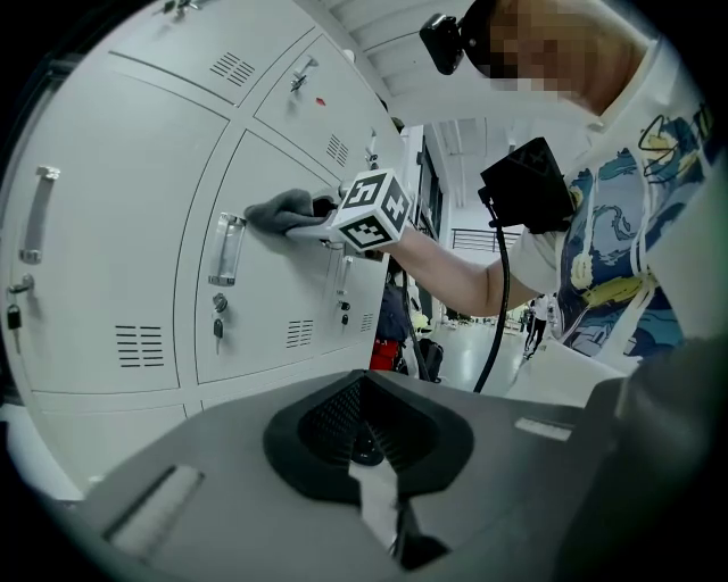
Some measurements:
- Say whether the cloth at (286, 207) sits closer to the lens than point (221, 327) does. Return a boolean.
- false
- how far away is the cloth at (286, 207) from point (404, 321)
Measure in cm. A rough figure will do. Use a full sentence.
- The distance separating point (404, 321) and the cloth at (286, 207) is roughly 93 cm.
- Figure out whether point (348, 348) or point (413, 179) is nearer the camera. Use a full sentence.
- In this photo, of point (413, 179) and point (348, 348), the one closer to the camera is point (348, 348).
